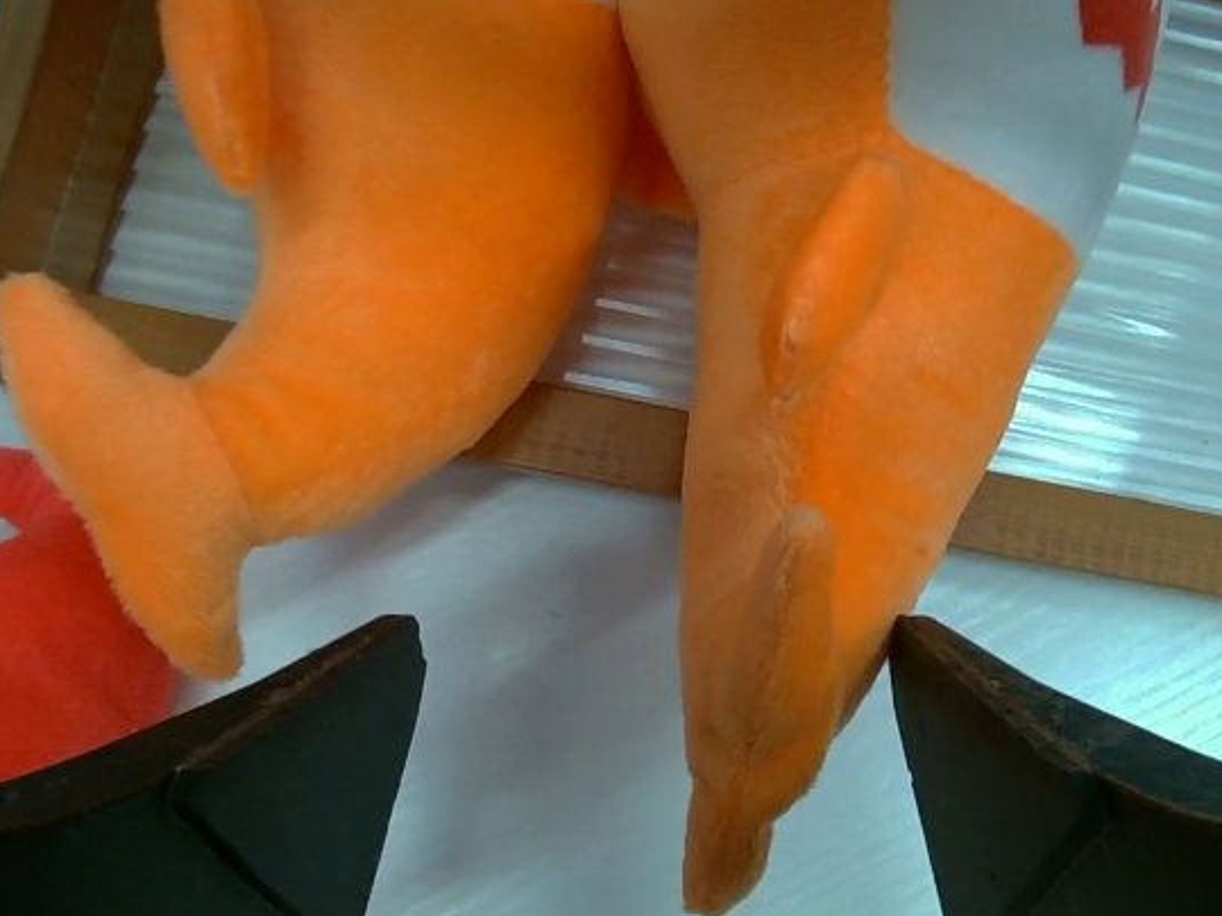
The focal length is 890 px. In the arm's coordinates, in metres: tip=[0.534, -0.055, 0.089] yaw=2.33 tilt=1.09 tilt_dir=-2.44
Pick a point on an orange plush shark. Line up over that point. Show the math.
Orange plush shark: at (901, 148)
Going straight down, the gripper lands at: (637, 656)
Offset right in the picture ≈ 0.035 m
Offset up in the picture ≈ 0.069 m
Picture right, in the arm's axes = (cos(yaw), sin(yaw)) = (cos(2.33), sin(2.33)) = (-0.688, 0.725)
Picture up, in the arm's axes = (-sin(yaw), cos(yaw)) = (-0.725, -0.688)
Move = offset right * picture right + offset up * picture up = 0.035 * (-0.688, 0.725) + 0.069 * (-0.725, -0.688) = (-0.074, -0.022) m
Target = tip + move = (0.534, -0.055) + (-0.074, -0.022) = (0.460, -0.077) m
Length of the move = sqrt((-0.074)^2 + (-0.022)^2) = 0.077 m
Lined up before the move (within 0.02 m)? 0.077 >= 0.02, so no
